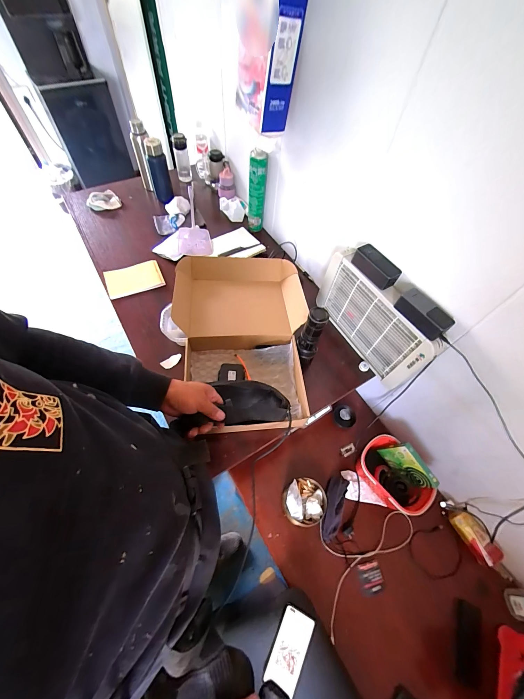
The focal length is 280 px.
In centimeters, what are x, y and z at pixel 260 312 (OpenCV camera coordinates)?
(-0.6, -13.4, 101.9)

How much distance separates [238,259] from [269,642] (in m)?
1.081

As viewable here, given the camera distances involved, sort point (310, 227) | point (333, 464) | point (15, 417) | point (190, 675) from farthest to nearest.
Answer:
point (310, 227) → point (333, 464) → point (190, 675) → point (15, 417)

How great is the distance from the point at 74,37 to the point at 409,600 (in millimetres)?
3141

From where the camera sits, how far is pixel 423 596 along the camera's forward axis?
0.841 meters

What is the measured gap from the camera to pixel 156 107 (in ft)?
6.769

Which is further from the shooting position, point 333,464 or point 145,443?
point 333,464

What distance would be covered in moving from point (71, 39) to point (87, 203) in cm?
133.5

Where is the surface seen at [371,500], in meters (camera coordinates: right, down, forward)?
(0.368, 0.504, 0.933)

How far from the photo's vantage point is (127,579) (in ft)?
0.798

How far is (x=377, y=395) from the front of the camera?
1038 millimetres

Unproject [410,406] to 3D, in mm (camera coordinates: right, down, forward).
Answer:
(497, 189, 936)

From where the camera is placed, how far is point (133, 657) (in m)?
0.242

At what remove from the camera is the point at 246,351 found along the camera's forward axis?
2.847 ft

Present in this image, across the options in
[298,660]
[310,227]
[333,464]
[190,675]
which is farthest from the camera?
[310,227]

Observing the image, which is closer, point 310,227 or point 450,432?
point 450,432

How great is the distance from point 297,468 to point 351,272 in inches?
27.11

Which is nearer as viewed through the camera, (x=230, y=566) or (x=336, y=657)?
(x=336, y=657)

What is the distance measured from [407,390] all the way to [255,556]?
3.185 feet

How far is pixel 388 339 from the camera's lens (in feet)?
2.671

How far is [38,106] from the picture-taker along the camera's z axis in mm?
1856

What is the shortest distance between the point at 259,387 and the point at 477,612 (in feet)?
2.880

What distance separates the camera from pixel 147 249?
108.7 cm
